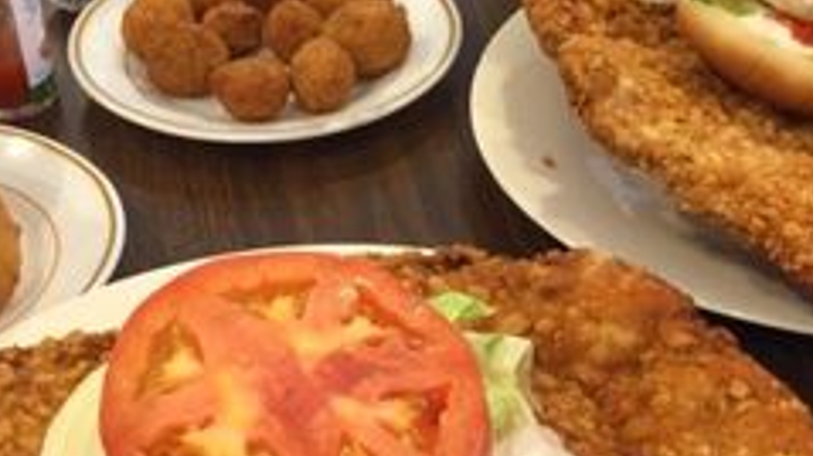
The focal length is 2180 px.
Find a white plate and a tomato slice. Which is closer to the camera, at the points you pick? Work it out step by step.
White plate: at (620, 199), depth ≈ 67.6 cm
Tomato slice: at (290, 410), depth ≈ 46.9 cm
Compare the depths: 46.9 < 67.6
Answer: tomato slice
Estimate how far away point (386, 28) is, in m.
0.73
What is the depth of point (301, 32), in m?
0.74
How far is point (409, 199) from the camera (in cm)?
70.5
